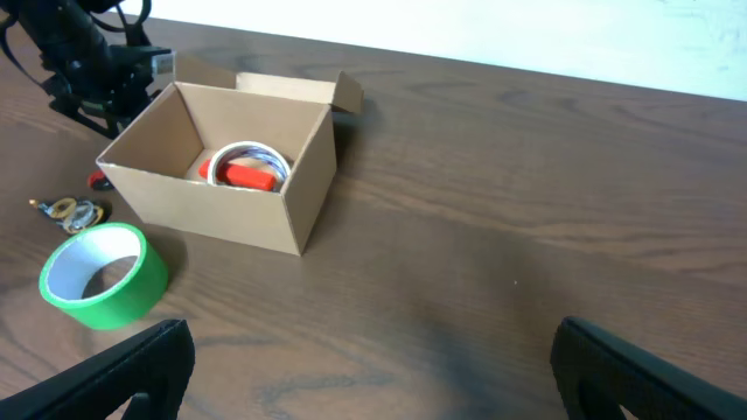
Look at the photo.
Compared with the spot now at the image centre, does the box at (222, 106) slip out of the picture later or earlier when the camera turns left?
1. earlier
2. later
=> 2
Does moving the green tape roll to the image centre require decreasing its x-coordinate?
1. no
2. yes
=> 1
